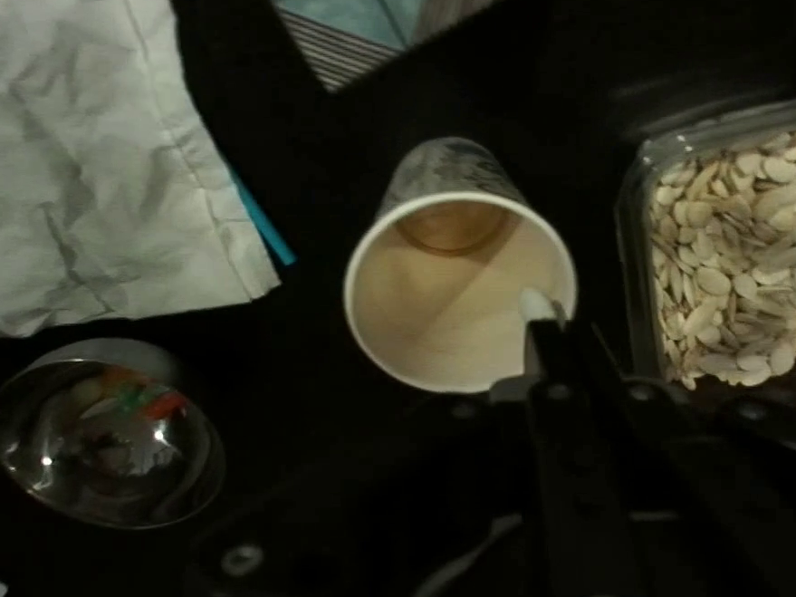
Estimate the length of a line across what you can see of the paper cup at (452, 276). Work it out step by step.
True span ≈ 8.8 cm
Opposite edges: (377, 364), (522, 196)
Span in the image = √((522 − 377)² + (364 − 196)²) = 222 px
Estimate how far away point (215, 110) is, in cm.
32.5
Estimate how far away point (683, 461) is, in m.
0.099
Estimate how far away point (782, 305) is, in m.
0.358
